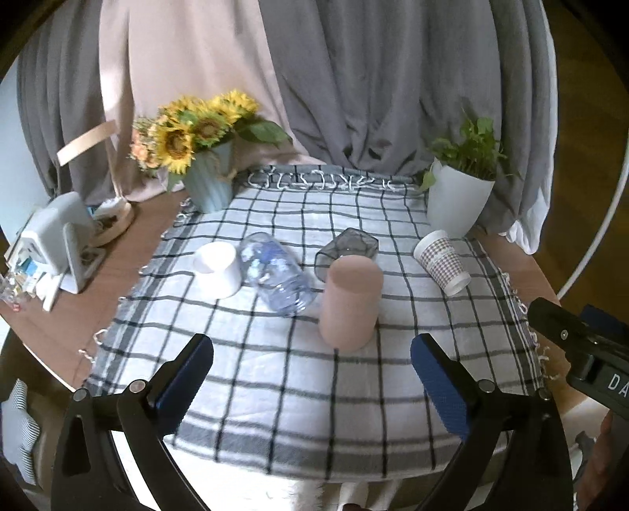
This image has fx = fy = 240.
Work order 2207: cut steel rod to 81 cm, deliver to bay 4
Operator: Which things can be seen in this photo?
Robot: Sunflowers, potted plant, cups, plastic bottle, cloth, curtains
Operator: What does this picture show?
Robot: A black gripper reaches toward a table where several containers lie or stand on a fringed cloth, with flowers and a leafy plant in front of curtains.
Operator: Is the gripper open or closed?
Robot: It is open
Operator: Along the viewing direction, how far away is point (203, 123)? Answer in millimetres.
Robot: I'd estimate 339mm.
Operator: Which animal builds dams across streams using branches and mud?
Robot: The beaver builds dams from branches and mud.
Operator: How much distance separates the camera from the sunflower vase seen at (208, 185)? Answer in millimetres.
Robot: 467mm from the camera.
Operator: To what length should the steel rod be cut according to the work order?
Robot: The steel rod should be cut to 81 cm.
